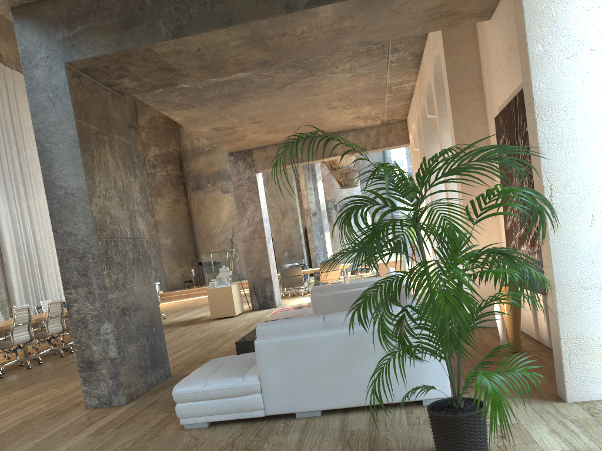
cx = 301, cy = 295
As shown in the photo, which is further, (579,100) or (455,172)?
(579,100)

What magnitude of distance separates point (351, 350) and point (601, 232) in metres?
1.76

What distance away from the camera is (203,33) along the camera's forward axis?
4.58 meters

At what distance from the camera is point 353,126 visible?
1157 centimetres

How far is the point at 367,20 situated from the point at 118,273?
343 centimetres

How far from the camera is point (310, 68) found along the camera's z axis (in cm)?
753

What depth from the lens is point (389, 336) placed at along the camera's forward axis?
9.39 feet

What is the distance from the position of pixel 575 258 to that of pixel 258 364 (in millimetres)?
2239

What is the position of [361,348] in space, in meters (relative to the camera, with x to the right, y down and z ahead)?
(0.43, 0.38, 3.68)

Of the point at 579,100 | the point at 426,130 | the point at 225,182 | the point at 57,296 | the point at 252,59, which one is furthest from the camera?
the point at 225,182

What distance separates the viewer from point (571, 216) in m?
3.20

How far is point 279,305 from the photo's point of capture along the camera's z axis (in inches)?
512

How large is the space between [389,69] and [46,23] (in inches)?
200

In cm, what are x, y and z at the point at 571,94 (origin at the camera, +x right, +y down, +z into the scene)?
(164, -122, 313)

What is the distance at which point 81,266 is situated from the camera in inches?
195

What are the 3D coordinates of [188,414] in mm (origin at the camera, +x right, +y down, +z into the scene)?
(-853, 903, 3917)

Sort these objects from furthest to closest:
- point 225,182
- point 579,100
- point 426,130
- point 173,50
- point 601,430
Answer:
point 225,182 → point 426,130 → point 173,50 → point 579,100 → point 601,430

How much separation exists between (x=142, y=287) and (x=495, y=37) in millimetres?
4478

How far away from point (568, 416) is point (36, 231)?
17.6 m

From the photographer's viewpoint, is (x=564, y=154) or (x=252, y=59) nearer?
(x=564, y=154)

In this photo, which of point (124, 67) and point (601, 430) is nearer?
point (601, 430)

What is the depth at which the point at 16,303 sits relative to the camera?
15.8 m

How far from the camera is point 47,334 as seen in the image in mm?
9239
